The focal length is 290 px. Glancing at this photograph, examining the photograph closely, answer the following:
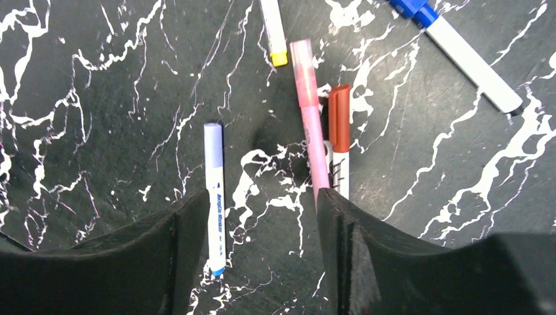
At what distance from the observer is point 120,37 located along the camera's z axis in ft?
0.634

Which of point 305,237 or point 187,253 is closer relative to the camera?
point 187,253

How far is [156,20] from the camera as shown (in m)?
0.185

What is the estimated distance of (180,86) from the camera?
196 mm

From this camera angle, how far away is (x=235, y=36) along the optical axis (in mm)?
180

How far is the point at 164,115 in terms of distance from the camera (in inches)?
8.09

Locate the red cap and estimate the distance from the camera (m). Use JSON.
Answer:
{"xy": [339, 125], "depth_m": 0.174}

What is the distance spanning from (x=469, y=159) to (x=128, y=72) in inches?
9.26

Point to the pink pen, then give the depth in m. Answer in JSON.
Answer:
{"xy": [309, 118], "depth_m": 0.178}

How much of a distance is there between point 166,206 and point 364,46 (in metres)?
0.187

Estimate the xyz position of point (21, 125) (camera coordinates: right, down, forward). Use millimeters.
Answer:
(-212, -29, 232)

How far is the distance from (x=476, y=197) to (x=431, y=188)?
0.095 feet

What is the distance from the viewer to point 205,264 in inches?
9.48

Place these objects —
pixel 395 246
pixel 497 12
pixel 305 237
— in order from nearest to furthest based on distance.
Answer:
pixel 395 246, pixel 497 12, pixel 305 237

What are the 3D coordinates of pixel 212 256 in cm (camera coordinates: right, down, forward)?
(-5.3, 7.7, 22.6)

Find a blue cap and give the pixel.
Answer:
[413, 8]

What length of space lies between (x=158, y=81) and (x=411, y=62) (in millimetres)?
165

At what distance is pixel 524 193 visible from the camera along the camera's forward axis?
6.94 inches

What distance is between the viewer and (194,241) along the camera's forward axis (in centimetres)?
11.6

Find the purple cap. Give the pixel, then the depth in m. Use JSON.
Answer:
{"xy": [213, 147], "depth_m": 0.198}

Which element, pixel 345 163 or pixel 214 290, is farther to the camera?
pixel 214 290
